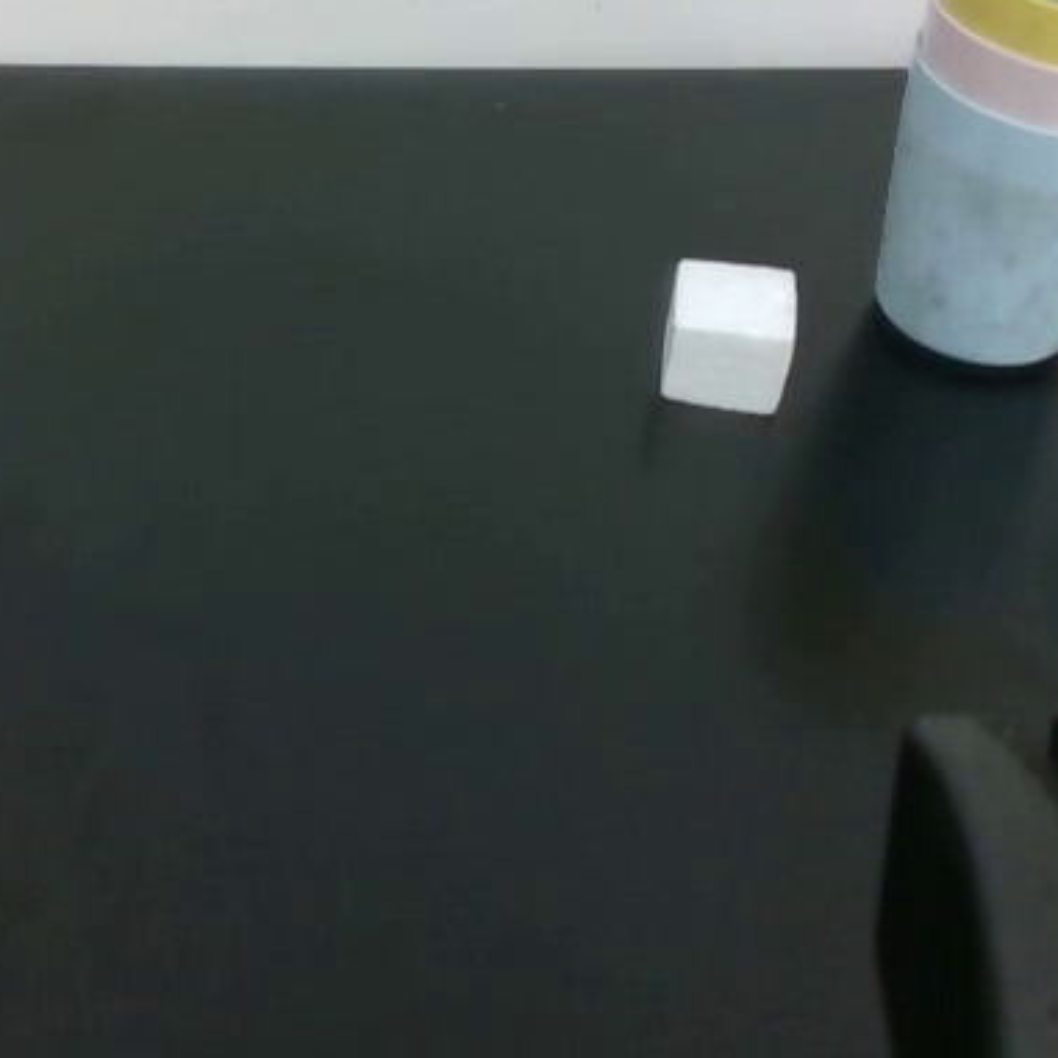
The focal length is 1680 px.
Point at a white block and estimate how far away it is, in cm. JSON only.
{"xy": [728, 337], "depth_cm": 48.1}
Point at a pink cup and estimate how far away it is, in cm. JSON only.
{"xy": [1020, 87], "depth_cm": 44.6}
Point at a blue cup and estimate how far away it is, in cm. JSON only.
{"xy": [1012, 217], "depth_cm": 47.2}
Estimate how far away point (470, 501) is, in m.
0.454
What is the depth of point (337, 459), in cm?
46.4
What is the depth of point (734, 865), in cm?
36.7
